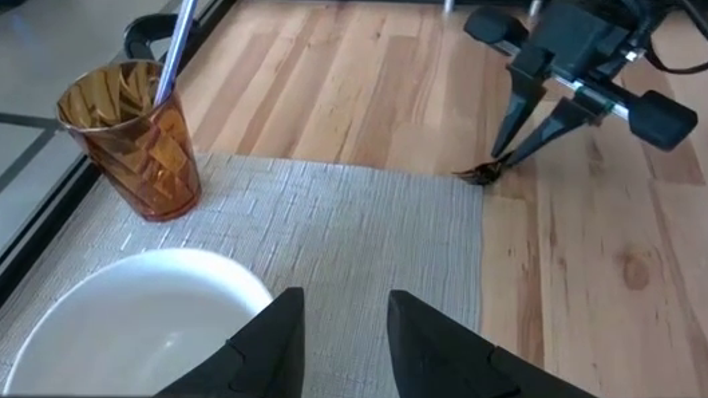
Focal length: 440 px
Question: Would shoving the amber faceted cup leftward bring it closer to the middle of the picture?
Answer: no

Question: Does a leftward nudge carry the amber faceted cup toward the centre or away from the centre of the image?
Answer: away from the centre

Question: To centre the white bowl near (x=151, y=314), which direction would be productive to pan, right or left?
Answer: left

